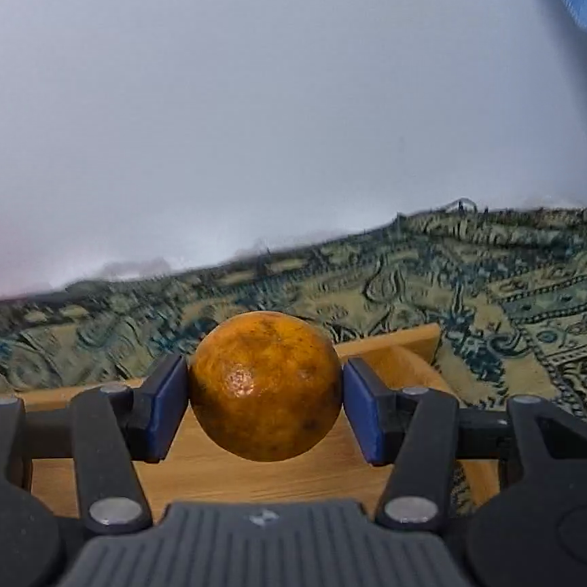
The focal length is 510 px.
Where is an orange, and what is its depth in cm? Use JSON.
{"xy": [265, 373], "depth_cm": 12.6}
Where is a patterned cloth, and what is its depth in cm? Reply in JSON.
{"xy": [586, 312], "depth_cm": 28.8}
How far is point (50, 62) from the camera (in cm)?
49.6
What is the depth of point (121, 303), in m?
0.474
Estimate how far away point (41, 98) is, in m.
0.514
